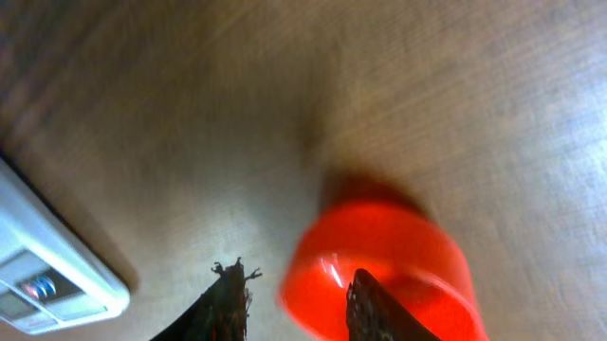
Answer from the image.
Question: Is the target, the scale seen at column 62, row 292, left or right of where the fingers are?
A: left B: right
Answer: A: left

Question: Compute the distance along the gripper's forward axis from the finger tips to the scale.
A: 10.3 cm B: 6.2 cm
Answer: B: 6.2 cm

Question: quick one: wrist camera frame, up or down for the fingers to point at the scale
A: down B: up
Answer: A: down

